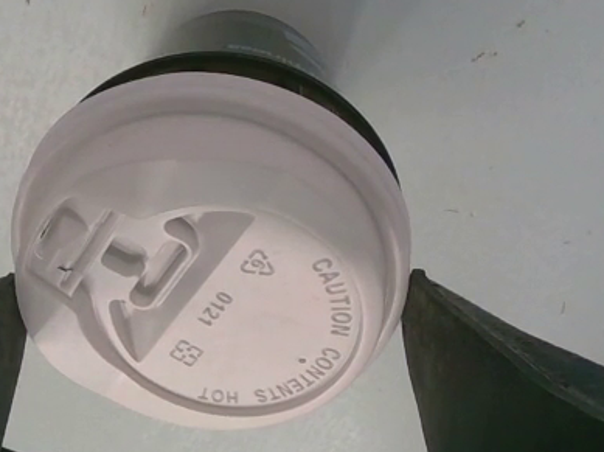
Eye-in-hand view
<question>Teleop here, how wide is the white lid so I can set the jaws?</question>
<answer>81 mm</answer>
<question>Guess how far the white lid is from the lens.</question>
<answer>128 mm</answer>
